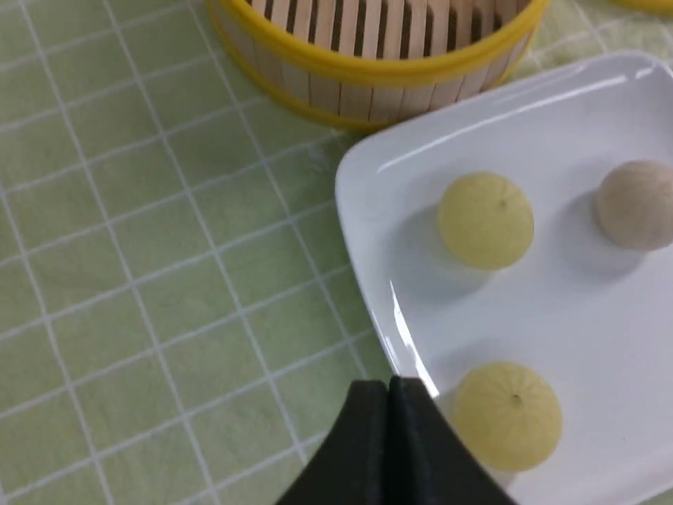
80 centimetres: is pixel 317,368 farther than that from the camera?
(A) Yes
(B) No
B
Please tell me the depth of pixel 145,416 as seen from the camera.
(A) 23.7 centimetres
(B) 34.4 centimetres
(C) 16.3 centimetres
(D) 11.2 centimetres
B
what depth is pixel 332,294 at
(A) 80.8 centimetres
(B) 37.0 centimetres
B
Please determine how far apart pixel 463,145 and pixel 317,368 are.
(A) 54.8 centimetres
(B) 29.9 centimetres
(C) 16.4 centimetres
(D) 8.9 centimetres
C
